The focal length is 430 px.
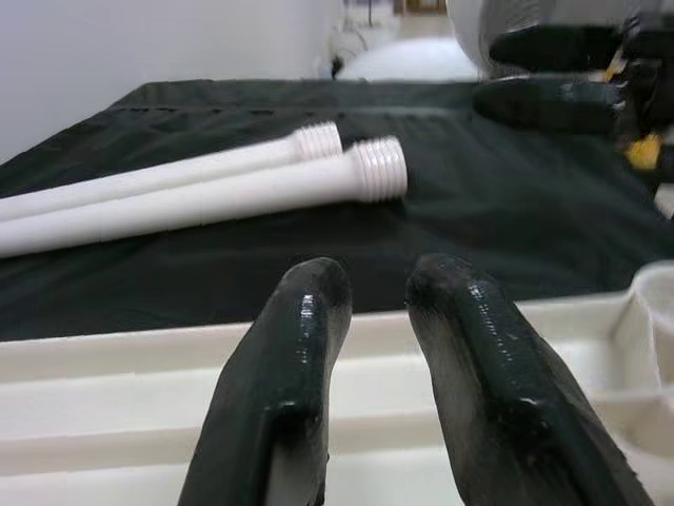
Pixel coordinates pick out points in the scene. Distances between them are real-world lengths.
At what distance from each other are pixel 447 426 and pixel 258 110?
1.615 ft

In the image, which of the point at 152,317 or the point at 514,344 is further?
the point at 152,317

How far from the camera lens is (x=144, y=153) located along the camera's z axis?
0.445 m

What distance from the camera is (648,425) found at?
0.173 meters

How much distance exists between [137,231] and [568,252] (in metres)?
0.301

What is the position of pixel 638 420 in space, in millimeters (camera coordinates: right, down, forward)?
(122, 70, 175)

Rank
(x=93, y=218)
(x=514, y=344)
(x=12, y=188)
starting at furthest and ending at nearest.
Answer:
(x=12, y=188), (x=93, y=218), (x=514, y=344)

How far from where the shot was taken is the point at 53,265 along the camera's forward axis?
1.024ft

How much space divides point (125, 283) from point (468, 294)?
279 mm

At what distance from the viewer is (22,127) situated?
437 millimetres

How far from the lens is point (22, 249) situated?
309 millimetres

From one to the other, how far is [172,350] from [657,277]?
0.254 m

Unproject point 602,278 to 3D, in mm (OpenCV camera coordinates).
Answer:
(158, 17, 256)

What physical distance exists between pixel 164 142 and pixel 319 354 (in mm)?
459

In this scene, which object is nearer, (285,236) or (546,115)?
(546,115)

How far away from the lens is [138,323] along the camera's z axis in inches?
10.31

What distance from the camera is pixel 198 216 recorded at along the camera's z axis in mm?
314

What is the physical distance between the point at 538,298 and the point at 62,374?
27.3 cm

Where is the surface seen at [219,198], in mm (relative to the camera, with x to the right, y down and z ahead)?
(-89, -38, 312)

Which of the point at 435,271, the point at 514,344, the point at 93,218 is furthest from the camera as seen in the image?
the point at 93,218

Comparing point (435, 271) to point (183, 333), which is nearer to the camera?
point (435, 271)

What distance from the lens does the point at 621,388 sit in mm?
187

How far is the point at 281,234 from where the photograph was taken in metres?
0.321
